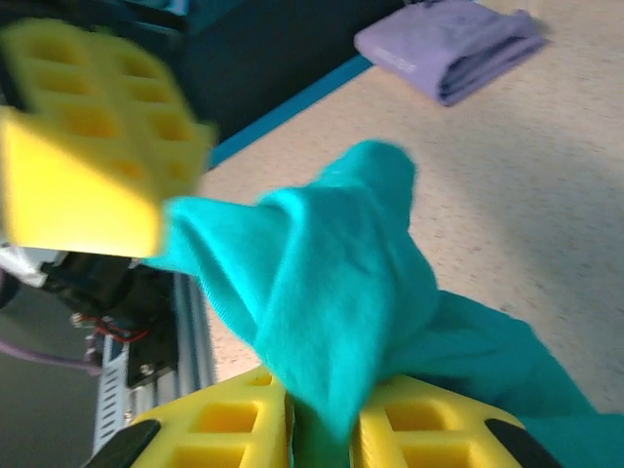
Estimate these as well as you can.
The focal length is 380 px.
<question>I'd like the distance from the camera to point <324, 111>.</question>
<answer>about 609 mm</answer>
<question>Which would the camera see as farther away: the t-shirt at <331, 292> or point <157, 67>?</question>
<answer>point <157, 67></answer>
<question>What's the depth to point <375, 278>?</question>
<answer>about 76 mm</answer>
<question>Compare the depth of point <67, 329> and point <130, 244>; which is closer to the camera?</question>
<answer>point <130, 244></answer>
<question>Please report the distance between the lens and point <107, 23>.</question>
<answer>about 111 mm</answer>
<question>I want to know how far the t-shirt at <331, 292> is from point <130, 244>.</question>
<answer>about 48 mm</answer>
<question>What distance is point <26, 193> from the camera at?</question>
<answer>about 82 mm</answer>
